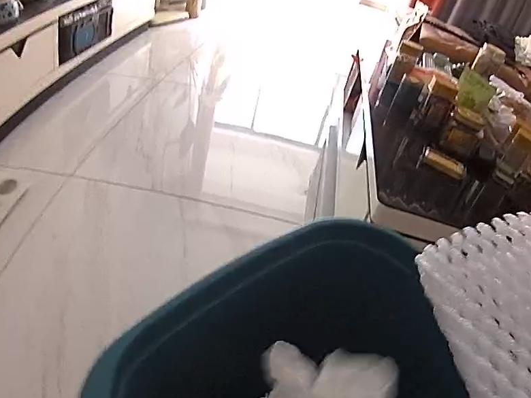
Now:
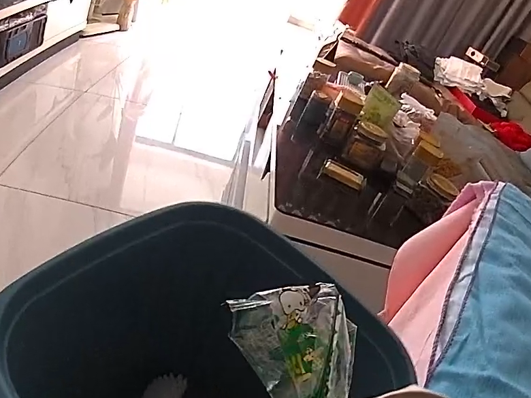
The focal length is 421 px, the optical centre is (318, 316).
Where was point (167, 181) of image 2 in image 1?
[253, 167]
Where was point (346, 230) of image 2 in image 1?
[447, 223]
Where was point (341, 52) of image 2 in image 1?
[424, 34]
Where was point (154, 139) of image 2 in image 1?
[232, 124]
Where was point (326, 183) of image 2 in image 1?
[426, 173]
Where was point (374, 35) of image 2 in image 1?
[450, 14]
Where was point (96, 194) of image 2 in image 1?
[179, 182]
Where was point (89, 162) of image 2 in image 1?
[170, 151]
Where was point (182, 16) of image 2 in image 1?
[251, 1]
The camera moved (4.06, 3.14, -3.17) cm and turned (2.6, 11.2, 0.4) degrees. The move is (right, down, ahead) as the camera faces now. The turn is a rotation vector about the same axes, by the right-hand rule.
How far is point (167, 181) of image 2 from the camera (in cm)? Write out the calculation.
In image 1: (253, 167)
Lens distortion: too large to triangulate
Depth ≈ 136.1 cm
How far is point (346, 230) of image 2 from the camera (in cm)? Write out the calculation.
In image 1: (447, 223)
Lens distortion: too large to triangulate
Depth ≈ 80.7 cm
